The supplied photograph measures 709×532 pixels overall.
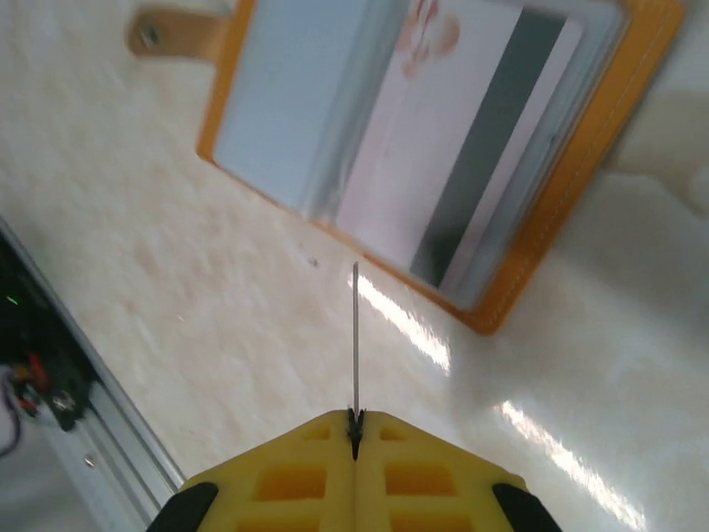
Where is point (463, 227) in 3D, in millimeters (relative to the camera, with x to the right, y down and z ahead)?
(35, -14, 140)

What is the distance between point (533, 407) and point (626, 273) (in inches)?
2.07

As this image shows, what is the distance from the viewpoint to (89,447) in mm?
338

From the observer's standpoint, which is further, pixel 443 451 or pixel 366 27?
pixel 366 27

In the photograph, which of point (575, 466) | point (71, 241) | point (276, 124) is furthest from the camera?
point (71, 241)

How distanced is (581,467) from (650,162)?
0.314 feet

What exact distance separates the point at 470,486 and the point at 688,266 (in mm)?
98

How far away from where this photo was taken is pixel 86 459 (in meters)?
0.343

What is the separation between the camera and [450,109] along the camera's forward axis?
13.7cm

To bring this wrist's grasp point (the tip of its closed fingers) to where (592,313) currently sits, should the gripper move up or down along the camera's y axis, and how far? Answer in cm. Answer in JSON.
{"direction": "up", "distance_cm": 2.2}

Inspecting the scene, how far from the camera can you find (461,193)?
13.9 cm

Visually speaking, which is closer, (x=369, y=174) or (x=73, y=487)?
(x=369, y=174)

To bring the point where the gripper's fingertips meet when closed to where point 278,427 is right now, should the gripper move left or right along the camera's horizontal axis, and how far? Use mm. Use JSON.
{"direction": "left", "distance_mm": 38}

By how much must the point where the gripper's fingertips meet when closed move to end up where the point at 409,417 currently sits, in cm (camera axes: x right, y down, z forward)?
(2.1, 2.3, 7.9)

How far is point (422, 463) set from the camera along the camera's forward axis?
2.75 inches

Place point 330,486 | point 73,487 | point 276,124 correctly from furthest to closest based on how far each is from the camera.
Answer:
point 73,487 → point 276,124 → point 330,486

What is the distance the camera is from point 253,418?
0.226 metres

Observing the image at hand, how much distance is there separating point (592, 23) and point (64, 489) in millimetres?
484

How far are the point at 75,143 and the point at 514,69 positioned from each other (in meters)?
0.290

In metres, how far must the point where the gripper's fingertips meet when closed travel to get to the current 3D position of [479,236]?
0.076

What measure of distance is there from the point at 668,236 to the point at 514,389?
0.066 m

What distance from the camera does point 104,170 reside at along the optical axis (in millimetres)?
276

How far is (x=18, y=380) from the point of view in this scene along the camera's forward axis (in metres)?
0.377

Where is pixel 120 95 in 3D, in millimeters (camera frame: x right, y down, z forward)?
(-139, -104, 256)

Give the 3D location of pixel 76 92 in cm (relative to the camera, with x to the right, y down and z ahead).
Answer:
(-18.2, -11.7, 28.3)

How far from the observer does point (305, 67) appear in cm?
16.5

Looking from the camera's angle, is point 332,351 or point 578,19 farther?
point 332,351
